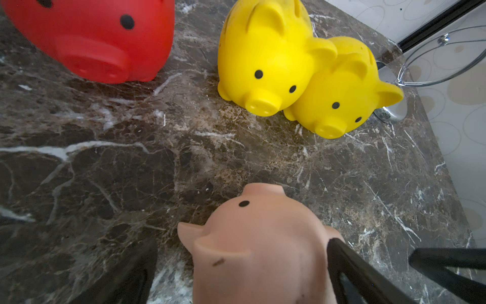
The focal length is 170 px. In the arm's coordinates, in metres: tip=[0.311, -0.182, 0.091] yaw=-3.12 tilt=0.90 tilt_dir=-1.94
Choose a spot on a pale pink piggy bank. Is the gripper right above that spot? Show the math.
Pale pink piggy bank: at (257, 249)
Where the gripper would land: (241, 248)
Gap right in the image ≈ 0.005 m
Gap up in the image ≈ 0.000 m
Image right, in the arm's axes = (cos(yaw), sin(yaw)) = (cos(-3.12), sin(-3.12)) = (-1.000, -0.022)
Image up, in the arm's axes = (-sin(yaw), cos(yaw)) = (0.022, -1.000)
Move = gap right × image right + gap up × image up = 0.005 × (-1.000, -0.022) + 0.000 × (0.022, -1.000) = (-0.005, 0.000) m
Goal = tip + move = (0.311, -0.182) + (-0.005, 0.000) = (0.306, -0.182) m
Length of the move = √((-0.005)² + 0.000²) = 0.005 m
Lined up (within 0.02 m)? 0.005 < 0.02, so yes
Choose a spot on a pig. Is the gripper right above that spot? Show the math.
Pig: at (345, 92)
Where the gripper would land: (241, 248)
Gap right in the image ≈ 0.118 m
Gap up in the image ≈ 0.128 m
Image right, in the arm's axes = (cos(yaw), sin(yaw)) = (cos(-3.12), sin(-3.12)) = (-1.000, -0.022)
Image up, in the arm's axes = (-sin(yaw), cos(yaw)) = (0.022, -1.000)
Move = gap right × image right + gap up × image up = 0.118 × (-1.000, -0.022) + 0.128 × (0.022, -1.000) = (-0.115, -0.131) m
Goal = tip + move = (0.311, -0.182) + (-0.115, -0.131) = (0.196, -0.313) m
Length of the move = √((-0.115)² + (-0.131)²) = 0.174 m
Lined up (within 0.02 m)? 0.174 ≥ 0.02, so no
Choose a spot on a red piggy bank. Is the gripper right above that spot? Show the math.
Red piggy bank: at (108, 38)
Where the gripper would land: (241, 248)
Gap right in the image ≈ -0.086 m
Gap up in the image ≈ 0.113 m
Image right, in the arm's axes = (cos(yaw), sin(yaw)) = (cos(-3.12), sin(-3.12)) = (-1.000, -0.022)
Image up, in the arm's axes = (-sin(yaw), cos(yaw)) = (0.022, -1.000)
Move = gap right × image right + gap up × image up = -0.086 × (-1.000, -0.022) + 0.113 × (0.022, -1.000) = (0.088, -0.111) m
Goal = tip + move = (0.311, -0.182) + (0.088, -0.111) = (0.399, -0.293) m
Length of the move = √(0.088² + (-0.111)²) = 0.142 m
Lined up (within 0.02 m)? 0.142 ≥ 0.02, so no
